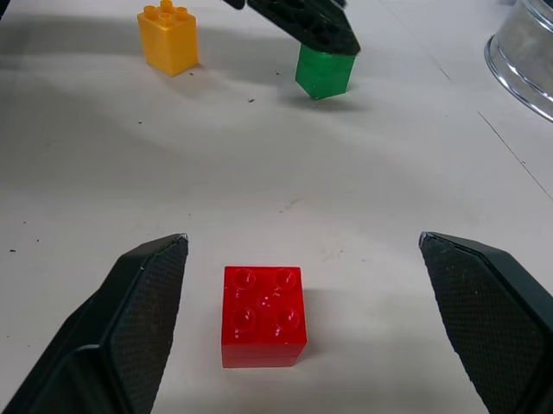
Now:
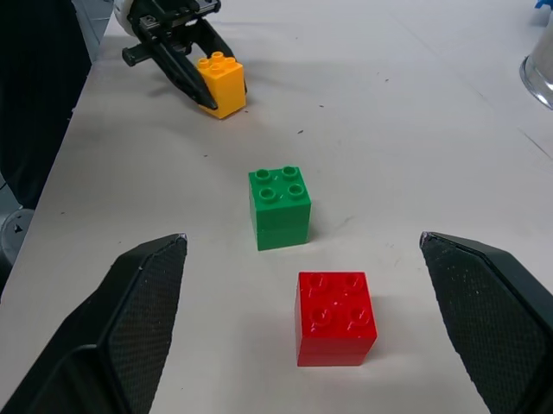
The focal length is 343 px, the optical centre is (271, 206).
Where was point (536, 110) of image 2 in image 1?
[497, 95]
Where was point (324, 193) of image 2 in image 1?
[271, 172]
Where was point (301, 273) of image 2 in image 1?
[226, 268]
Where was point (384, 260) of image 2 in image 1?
[329, 249]
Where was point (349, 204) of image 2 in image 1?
[297, 186]
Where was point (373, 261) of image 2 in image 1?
[317, 250]
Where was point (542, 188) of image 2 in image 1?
[494, 176]
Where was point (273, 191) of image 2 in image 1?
moved
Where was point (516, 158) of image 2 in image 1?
[472, 143]
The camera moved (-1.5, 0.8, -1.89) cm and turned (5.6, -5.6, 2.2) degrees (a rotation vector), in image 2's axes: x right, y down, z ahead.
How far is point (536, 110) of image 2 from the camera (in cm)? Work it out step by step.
Same point in image 1: (497, 95)
Lens distortion: small
Corrected for the turn = (497, 95) rotated by (-5.6, 5.6, -2.2) degrees = (537, 115)
Disparity in y = 115 - 110 = 5 px, too small to triangulate
Estimated depth ≈ 29.8 cm
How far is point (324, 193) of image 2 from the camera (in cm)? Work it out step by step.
Same point in image 1: (271, 172)
Lens distortion: small
Corrected for the turn = (271, 172) rotated by (-5.6, 5.6, -2.2) degrees = (304, 205)
Disparity in x = 304 - 324 = -20 px
Pixels from centre = 304 - 271 = 33 px
Depth = (focal length · move right - pixels from centre · move ahead) / disparity = (343 · (-1.5) - 33 · (-1.89)) / (-20) = (-514.5 - (-62.37)) / (-20) = -452.13 / (-20) = 22.6 cm
